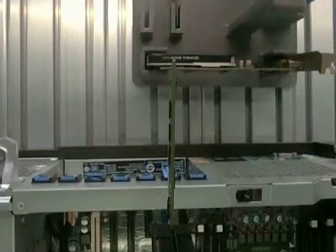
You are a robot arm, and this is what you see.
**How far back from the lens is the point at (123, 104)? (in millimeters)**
Roughly 409 millimeters from the viewpoint.

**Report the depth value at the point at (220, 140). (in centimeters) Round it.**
Depth: 42 centimeters.

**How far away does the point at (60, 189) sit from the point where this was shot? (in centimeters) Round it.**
It's about 24 centimeters away.

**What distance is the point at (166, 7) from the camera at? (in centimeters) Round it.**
Around 40 centimeters.

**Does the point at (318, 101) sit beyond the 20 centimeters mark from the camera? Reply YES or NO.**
YES.

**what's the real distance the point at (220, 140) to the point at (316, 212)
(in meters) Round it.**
Around 0.14 meters, point to point.

